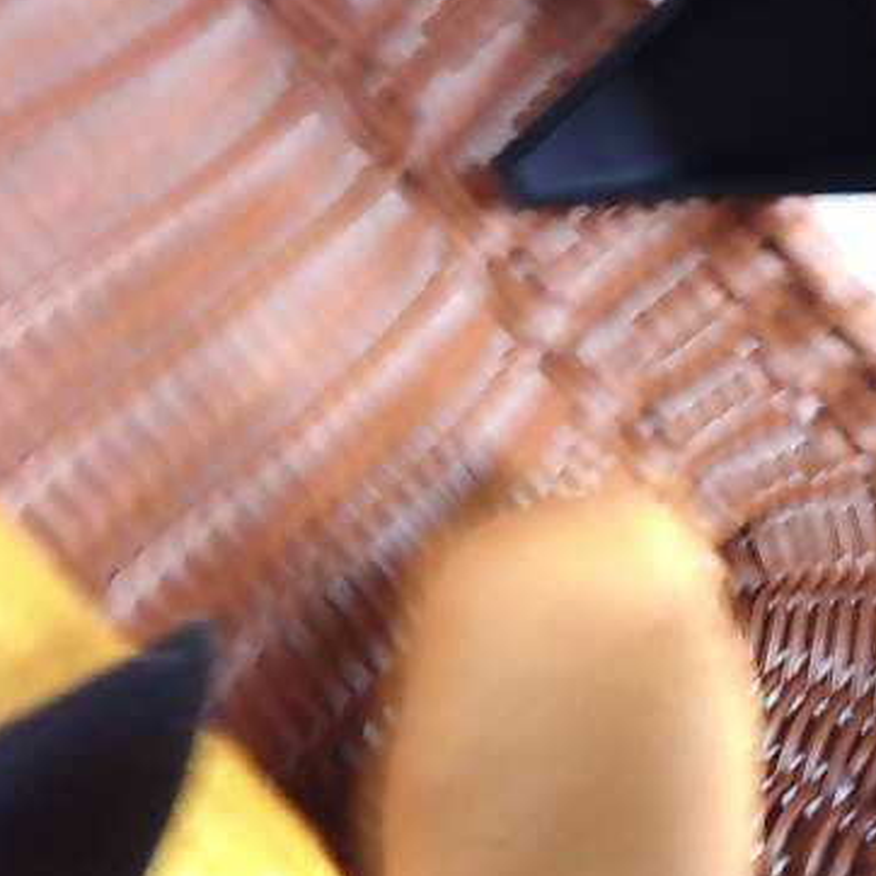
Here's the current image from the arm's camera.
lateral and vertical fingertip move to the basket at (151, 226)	Left: 0.085 meters, up: 0.032 meters
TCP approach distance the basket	0.107 meters
